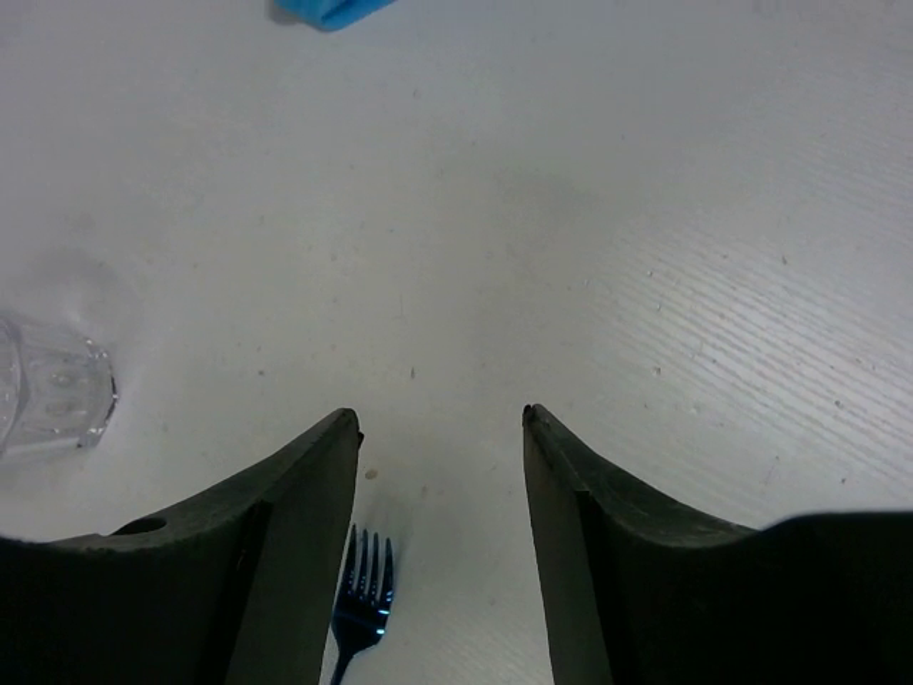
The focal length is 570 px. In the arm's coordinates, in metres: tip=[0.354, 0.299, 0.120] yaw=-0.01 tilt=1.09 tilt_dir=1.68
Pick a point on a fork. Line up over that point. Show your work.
Fork: pixel (360, 612)
Spot straight below the gripper: (494, 434)
Error right in the image ~ -0.059 m
Error up in the image ~ -0.073 m
Image right, in the arm's axes = (cos(yaw), sin(yaw)) = (cos(-0.01), sin(-0.01)) = (1.000, -0.010)
Image up, in the arm's axes = (-sin(yaw), cos(yaw)) = (0.010, 1.000)
Move = error right * image right + error up * image up = -0.059 * (1.000, -0.010) + (-0.073) * (0.010, 1.000) = (-0.060, -0.072) m
Target = tip + move = (0.354, 0.299) + (-0.060, -0.072) = (0.294, 0.227) m
Length of the move = sqrt((-0.060)**2 + (-0.072)**2) = 0.094 m
Lined up already (within 0.02 m)? 0.094 >= 0.02, so no
